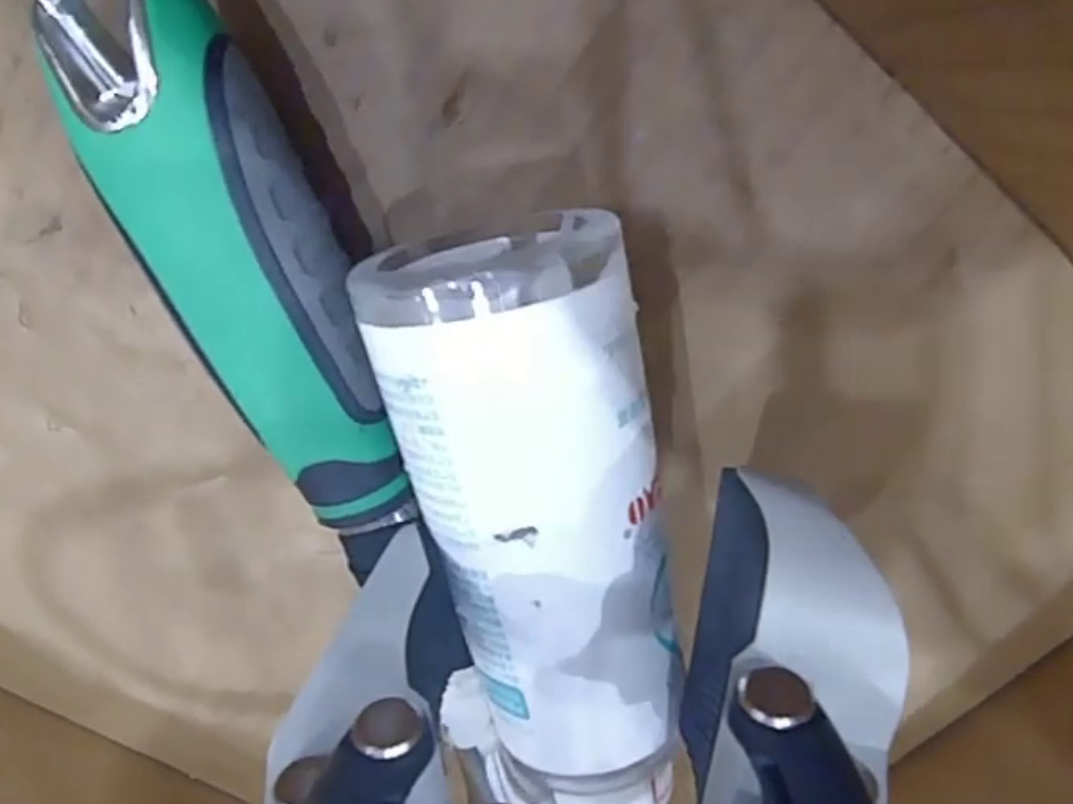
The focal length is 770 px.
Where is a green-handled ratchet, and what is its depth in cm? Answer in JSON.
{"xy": [179, 141], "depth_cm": 10.1}
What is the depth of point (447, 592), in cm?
12.2
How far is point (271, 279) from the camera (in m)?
0.111
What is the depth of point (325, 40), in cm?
11.5
